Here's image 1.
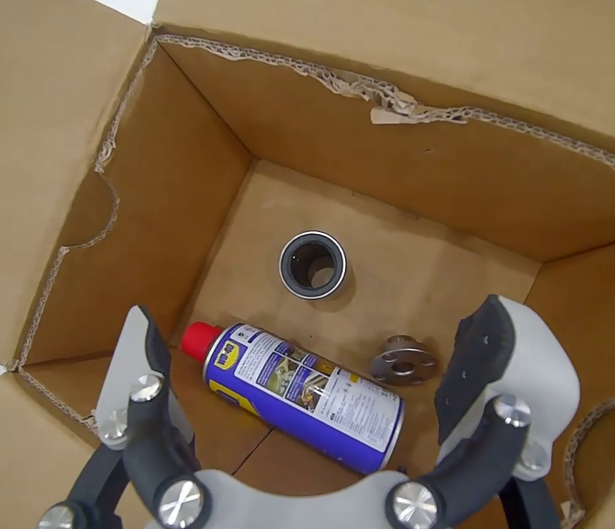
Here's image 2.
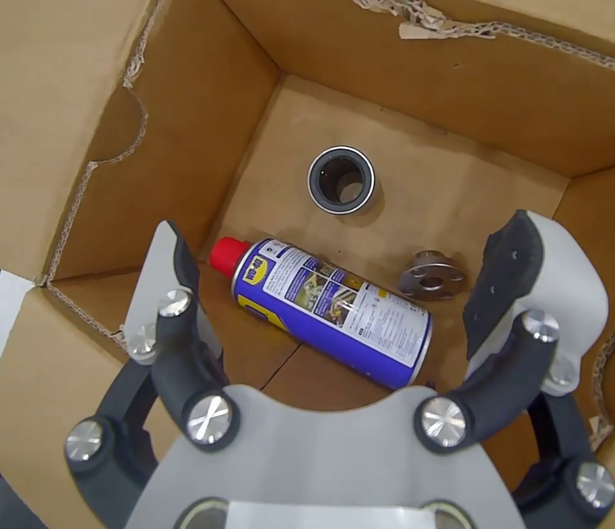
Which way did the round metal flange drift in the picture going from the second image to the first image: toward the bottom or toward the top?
toward the bottom
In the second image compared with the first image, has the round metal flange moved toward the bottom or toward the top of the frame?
toward the top
